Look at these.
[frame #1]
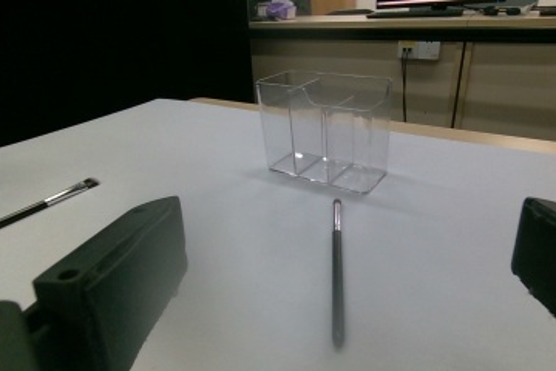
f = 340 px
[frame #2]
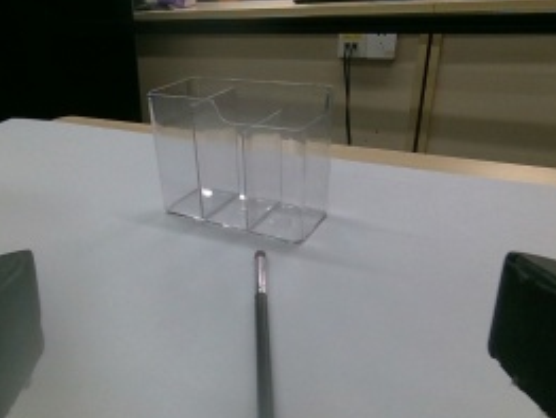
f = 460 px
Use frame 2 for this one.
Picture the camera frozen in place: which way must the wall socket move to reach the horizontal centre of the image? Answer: left
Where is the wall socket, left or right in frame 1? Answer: right
